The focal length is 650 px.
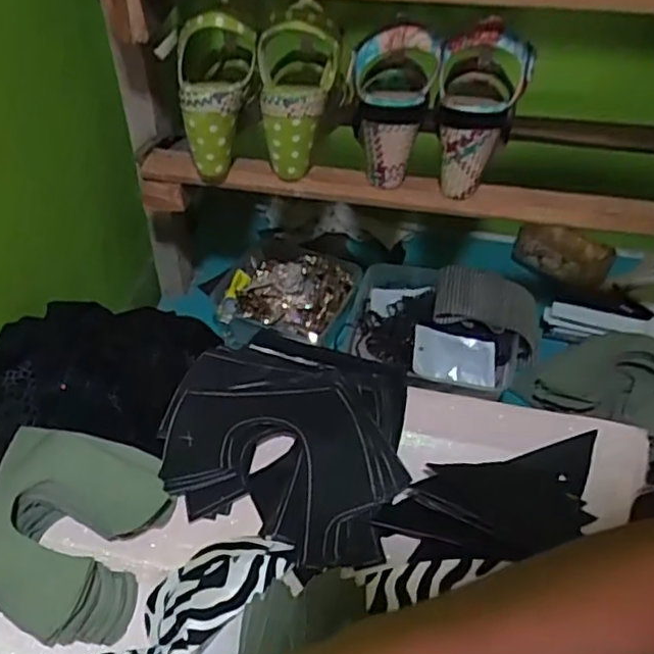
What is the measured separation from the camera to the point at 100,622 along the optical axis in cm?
46.2

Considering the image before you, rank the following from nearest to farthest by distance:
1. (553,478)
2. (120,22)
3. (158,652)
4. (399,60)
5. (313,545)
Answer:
(158,652)
(313,545)
(553,478)
(120,22)
(399,60)

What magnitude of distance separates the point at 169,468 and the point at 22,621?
181 mm

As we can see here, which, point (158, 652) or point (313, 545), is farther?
point (313, 545)

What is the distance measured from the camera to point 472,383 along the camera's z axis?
0.777 metres

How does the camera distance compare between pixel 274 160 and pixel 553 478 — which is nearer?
pixel 553 478

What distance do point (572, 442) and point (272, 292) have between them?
0.410 metres

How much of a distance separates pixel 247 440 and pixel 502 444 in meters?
0.235

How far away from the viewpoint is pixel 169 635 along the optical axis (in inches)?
18.33

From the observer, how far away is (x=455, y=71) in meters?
0.763

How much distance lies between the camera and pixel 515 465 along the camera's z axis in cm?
59.3

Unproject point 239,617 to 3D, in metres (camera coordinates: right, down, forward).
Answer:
(-0.069, 0.229, 0.480)

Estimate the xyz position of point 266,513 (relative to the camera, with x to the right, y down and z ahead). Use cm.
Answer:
(-5.3, 16.5, 55.4)

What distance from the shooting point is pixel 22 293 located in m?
0.657

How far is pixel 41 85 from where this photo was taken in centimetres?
75.4

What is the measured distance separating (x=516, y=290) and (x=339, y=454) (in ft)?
1.452

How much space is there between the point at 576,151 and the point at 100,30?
55.5cm

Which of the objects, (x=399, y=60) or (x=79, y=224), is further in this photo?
(x=79, y=224)

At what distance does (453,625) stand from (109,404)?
36.3 centimetres

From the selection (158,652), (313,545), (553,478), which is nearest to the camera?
(158,652)

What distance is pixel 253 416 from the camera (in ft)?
1.956

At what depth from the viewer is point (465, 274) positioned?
0.904m

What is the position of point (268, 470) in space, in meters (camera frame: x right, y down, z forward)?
(-0.054, 0.134, 0.587)
